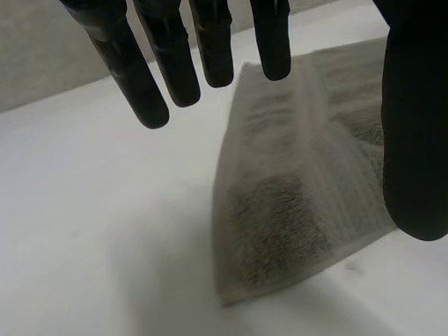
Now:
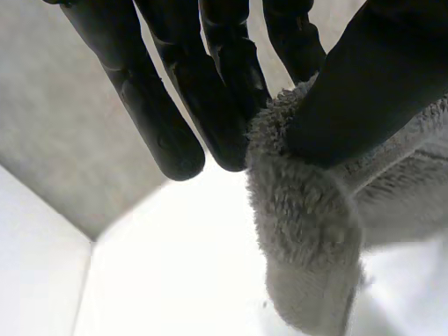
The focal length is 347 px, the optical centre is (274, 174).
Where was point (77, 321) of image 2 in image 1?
out of view
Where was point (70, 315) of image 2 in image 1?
out of view
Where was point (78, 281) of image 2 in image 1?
out of view
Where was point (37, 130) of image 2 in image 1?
out of view
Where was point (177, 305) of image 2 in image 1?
out of view
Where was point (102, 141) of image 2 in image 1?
out of view
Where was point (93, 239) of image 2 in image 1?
out of view
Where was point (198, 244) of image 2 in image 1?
out of view
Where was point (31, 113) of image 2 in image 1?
out of view
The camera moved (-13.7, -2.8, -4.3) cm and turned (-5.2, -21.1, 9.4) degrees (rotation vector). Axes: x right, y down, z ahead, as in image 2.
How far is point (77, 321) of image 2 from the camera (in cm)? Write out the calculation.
Match in image 1: out of view, so can't triangulate
Estimated depth ≈ 53.3 cm
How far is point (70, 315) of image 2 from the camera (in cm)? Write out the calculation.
Match in image 1: out of view, so can't triangulate
Estimated depth ≈ 53.5 cm
